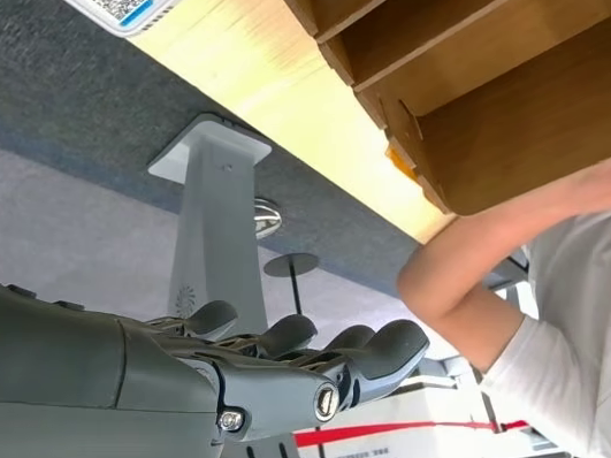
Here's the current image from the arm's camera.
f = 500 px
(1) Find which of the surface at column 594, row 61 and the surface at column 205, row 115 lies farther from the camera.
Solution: surface at column 205, row 115
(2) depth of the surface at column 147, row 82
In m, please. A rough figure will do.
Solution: 1.3
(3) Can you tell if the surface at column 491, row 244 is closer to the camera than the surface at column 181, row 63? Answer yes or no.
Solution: no
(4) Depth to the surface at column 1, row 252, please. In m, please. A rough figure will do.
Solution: 1.9
